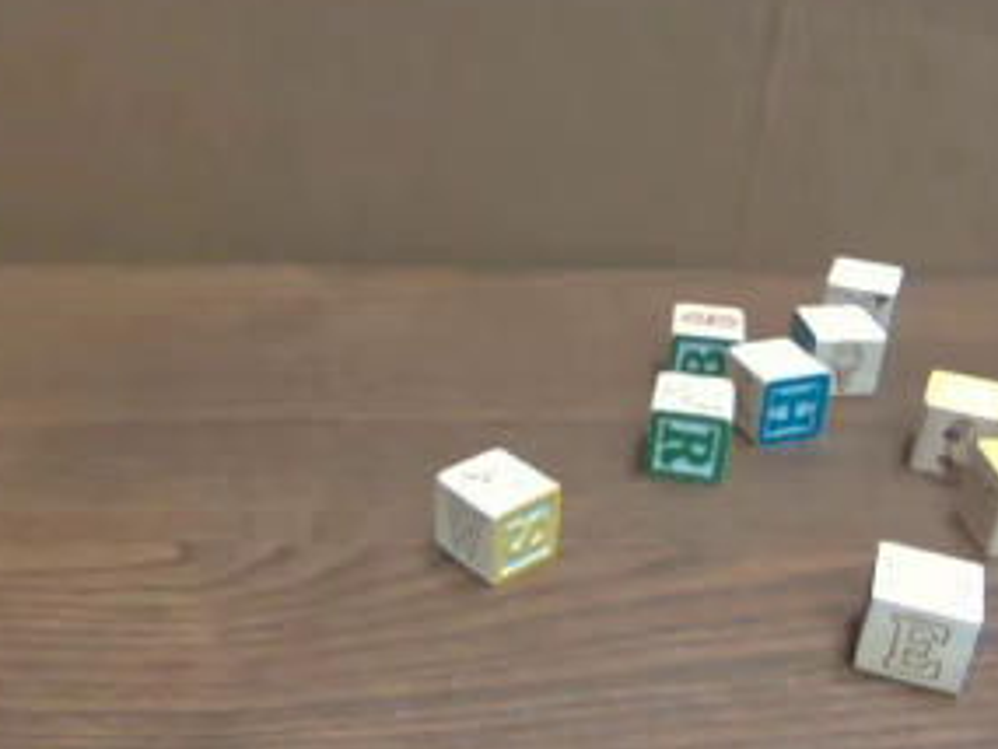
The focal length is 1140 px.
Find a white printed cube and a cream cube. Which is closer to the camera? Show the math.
White printed cube: pixel (491, 495), depth ~ 38.0 cm
Cream cube: pixel (968, 400), depth ~ 43.2 cm
Comparison: 38.0 < 43.2
Answer: white printed cube
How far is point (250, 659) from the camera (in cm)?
35.5
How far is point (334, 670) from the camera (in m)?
0.35
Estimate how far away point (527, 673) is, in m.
0.35
